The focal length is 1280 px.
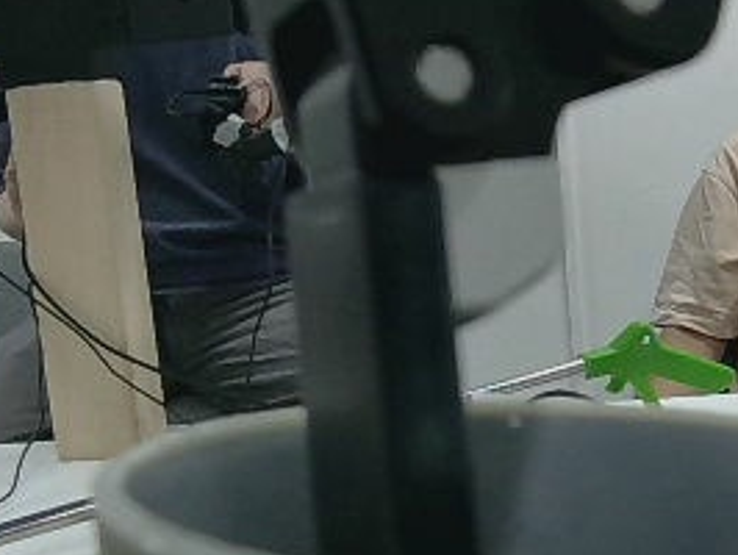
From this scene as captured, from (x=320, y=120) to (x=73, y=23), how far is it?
1246mm

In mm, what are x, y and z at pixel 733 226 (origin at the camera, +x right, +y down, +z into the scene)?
(500, -70, 1743)

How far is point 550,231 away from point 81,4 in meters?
1.241

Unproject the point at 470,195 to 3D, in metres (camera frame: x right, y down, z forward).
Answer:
(0.009, -0.007, 0.114)

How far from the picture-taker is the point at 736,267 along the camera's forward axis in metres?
1.726

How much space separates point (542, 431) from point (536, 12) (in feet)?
0.245

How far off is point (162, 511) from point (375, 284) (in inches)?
1.80

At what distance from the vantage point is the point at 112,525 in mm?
111

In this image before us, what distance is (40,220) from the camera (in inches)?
52.56

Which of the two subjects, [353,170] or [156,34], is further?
[156,34]

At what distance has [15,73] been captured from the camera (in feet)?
4.325

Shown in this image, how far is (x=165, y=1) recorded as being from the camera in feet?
4.203

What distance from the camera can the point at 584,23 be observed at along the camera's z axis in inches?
4.37

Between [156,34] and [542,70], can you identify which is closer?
[542,70]

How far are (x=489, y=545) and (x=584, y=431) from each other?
0.020 meters

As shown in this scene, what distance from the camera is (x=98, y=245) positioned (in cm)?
133.1

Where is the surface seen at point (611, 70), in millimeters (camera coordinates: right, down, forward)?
(22, -18, 113)

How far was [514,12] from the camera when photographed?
11.2 centimetres

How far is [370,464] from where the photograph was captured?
0.368ft
